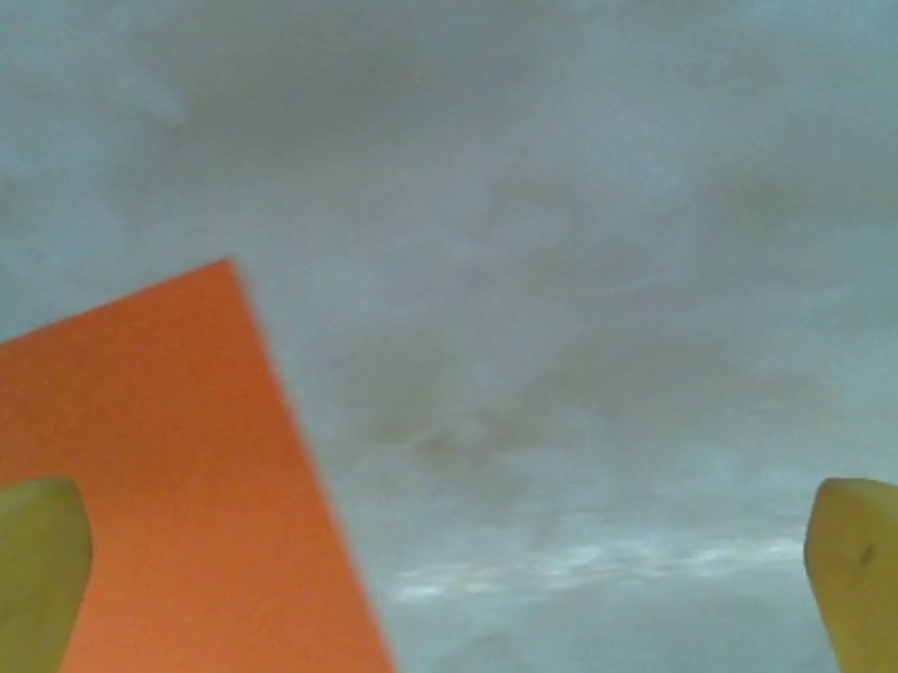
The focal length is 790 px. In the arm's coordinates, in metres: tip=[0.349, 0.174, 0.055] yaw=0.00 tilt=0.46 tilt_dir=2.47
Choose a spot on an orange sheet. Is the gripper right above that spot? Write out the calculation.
Orange sheet: at (147, 398)
Spot straight below the gripper: (543, 385)
Offset right in the image ≈ -0.084 m
Offset up in the image ≈ -0.013 m
Image right, in the arm's axes = (cos(yaw), sin(yaw)) = (cos(0.00), sin(0.00)) = (1.000, 0.000)
Image up, in the arm's axes = (-sin(yaw), cos(yaw)) = (0.000, 1.000)
Move = offset right * image right + offset up * image up = -0.084 * (1.000, 0.000) + (-0.013) * (0.000, 1.000) = (-0.084, -0.013) m
New position = tip + move = (0.349, 0.174) + (-0.084, -0.013) = (0.265, 0.161) m
Length of the move = sqrt((-0.084)^2 + (-0.013)^2) = 0.085 m
Lined up (within 0.02 m)? 0.085 >= 0.02, so no
